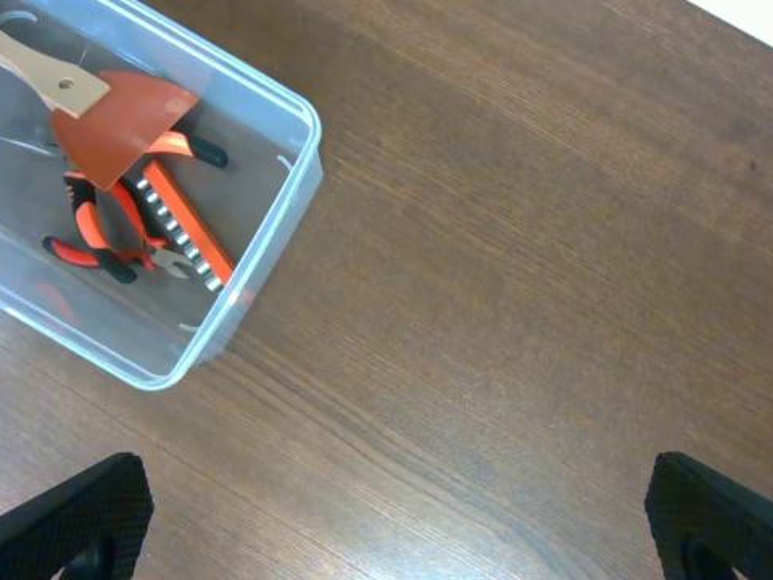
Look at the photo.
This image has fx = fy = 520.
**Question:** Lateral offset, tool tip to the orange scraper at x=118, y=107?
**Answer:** Best guess: 7.7in left.

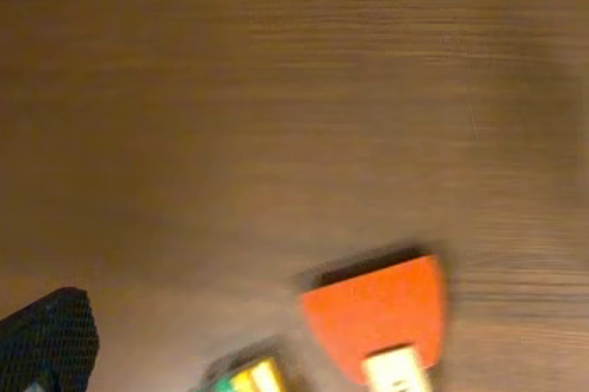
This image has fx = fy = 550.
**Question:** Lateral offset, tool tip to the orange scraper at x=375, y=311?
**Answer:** Best guess: 0.4in right.

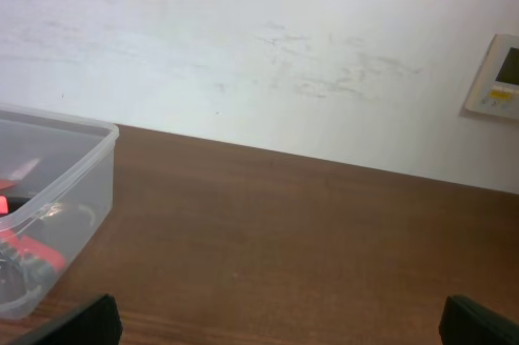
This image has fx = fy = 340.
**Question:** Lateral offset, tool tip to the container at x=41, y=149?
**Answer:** Best guess: 10.0in left.

